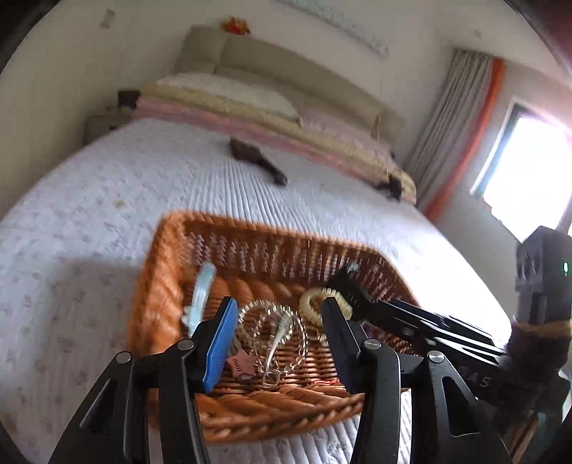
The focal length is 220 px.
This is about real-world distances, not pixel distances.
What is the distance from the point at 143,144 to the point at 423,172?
7.359 ft

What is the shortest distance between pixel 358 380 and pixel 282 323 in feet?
0.42

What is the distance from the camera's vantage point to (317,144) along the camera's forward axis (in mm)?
1000

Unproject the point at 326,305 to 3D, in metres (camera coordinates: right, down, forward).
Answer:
(0.024, 0.032, 0.111)

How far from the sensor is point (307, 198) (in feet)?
1.77

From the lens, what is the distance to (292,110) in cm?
95.5

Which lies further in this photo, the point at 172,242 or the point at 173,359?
the point at 172,242

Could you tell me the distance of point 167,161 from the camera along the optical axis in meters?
0.41

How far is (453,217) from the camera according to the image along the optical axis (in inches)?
60.29

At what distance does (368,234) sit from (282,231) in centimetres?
36.1

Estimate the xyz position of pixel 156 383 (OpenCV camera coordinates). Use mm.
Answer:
(-47, 52, 61)

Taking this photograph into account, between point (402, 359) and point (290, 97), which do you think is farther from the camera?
point (290, 97)

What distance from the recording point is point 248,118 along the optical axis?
855mm

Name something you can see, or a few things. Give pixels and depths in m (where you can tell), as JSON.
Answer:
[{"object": "clear bead bracelet", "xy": [300, 343]}, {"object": "silver hair clip", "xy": [280, 330], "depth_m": 0.182}]

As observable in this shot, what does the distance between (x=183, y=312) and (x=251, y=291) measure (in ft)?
0.25

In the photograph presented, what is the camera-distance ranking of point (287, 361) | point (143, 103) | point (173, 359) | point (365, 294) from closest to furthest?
1. point (173, 359)
2. point (287, 361)
3. point (365, 294)
4. point (143, 103)

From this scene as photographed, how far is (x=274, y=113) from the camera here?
0.90 m

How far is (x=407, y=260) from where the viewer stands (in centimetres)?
50.2
